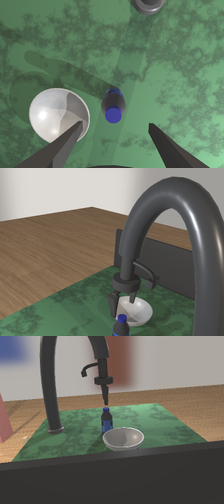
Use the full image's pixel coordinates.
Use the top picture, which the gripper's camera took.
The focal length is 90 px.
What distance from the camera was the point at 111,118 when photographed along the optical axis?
0.548 feet

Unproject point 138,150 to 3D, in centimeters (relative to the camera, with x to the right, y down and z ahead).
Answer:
(9.4, 24.0, 32.8)

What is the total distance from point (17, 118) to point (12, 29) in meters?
0.288

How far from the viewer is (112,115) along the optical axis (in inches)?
6.53

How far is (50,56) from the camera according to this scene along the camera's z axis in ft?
0.930

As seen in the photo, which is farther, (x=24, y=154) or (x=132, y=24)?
(x=24, y=154)

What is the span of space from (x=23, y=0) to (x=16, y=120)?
0.379m

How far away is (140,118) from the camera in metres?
0.309

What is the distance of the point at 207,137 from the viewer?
0.314 metres

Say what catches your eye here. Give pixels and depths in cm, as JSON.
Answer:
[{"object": "bottle", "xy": [113, 105], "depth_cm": 18.0}, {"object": "bowl", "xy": [57, 113], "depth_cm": 30.8}]

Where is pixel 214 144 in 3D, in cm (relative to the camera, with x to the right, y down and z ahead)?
(35.6, 20.9, 31.7)

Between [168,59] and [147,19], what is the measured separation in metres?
0.132

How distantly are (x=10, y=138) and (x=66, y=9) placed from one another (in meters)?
0.480

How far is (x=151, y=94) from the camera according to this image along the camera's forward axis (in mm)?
295

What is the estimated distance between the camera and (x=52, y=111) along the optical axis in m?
0.303

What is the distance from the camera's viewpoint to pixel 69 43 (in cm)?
27.6

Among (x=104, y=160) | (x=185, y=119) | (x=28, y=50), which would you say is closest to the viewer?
(x=28, y=50)

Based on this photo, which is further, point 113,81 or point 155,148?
point 155,148
